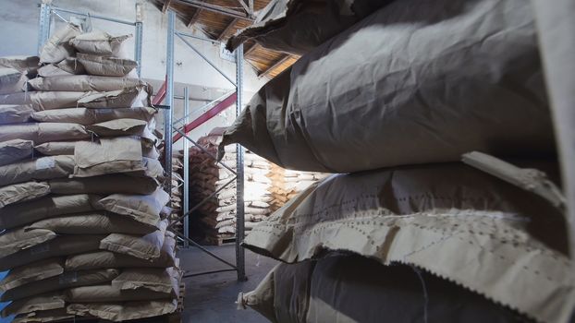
By my estimate, the metal upright post at pixel (239, 174) is 4.26 m from the camera.
